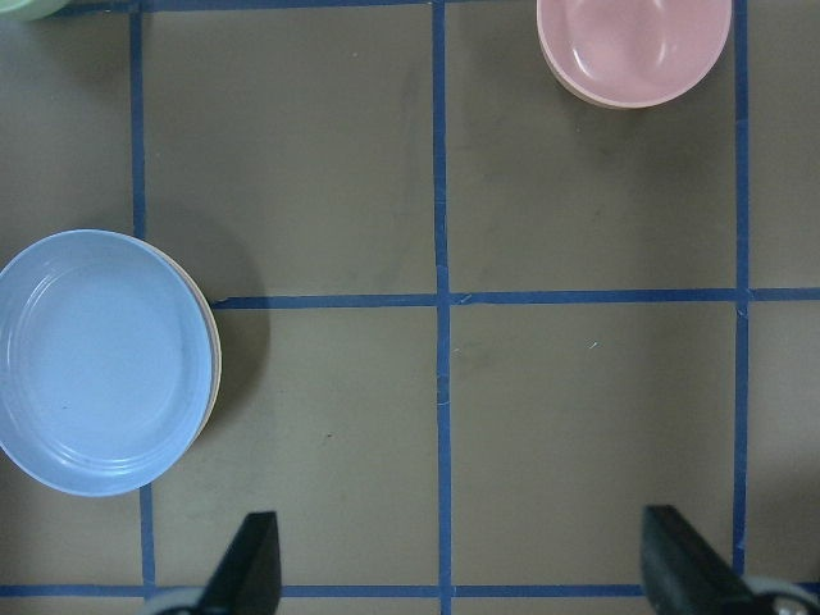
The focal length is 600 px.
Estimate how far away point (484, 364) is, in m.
0.48
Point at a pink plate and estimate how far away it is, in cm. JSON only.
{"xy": [624, 54], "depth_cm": 46.2}
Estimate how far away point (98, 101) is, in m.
0.48
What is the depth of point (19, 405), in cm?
47.6
